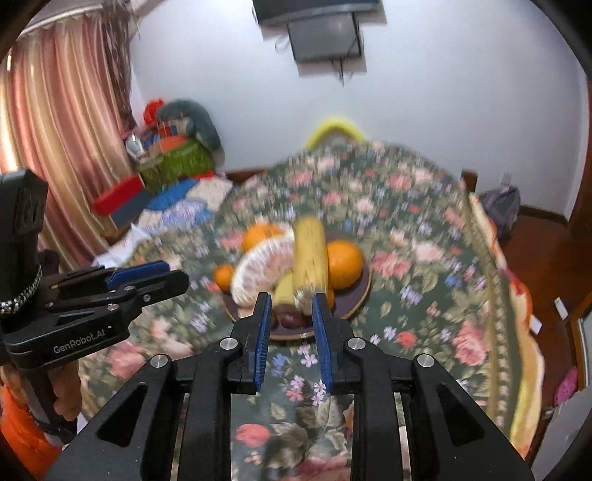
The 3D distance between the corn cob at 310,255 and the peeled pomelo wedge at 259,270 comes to 7.1 centimeters.
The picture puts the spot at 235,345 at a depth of 7.7 centimeters.
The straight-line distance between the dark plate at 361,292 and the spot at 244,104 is 154.9 centimeters.
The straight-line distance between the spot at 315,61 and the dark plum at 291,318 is 141.3 centimeters.
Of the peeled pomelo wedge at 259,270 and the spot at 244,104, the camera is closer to the peeled pomelo wedge at 259,270.
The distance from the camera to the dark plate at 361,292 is 24.5 centimeters.
